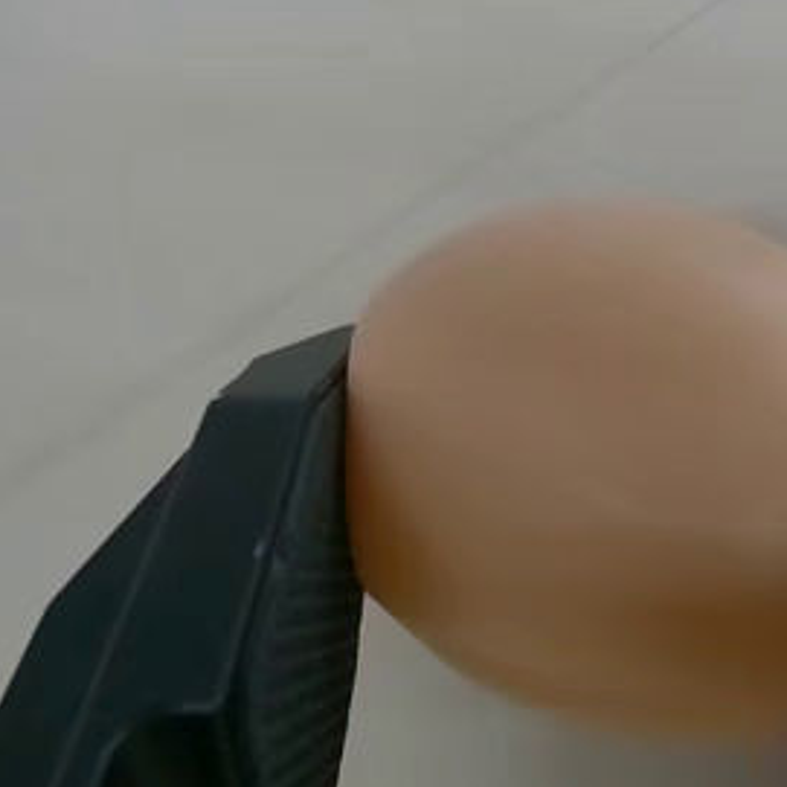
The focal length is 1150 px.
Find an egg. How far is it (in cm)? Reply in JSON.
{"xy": [654, 466], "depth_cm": 7.5}
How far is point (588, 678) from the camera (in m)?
0.07
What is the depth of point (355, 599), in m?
0.09
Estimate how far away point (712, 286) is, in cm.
8.4
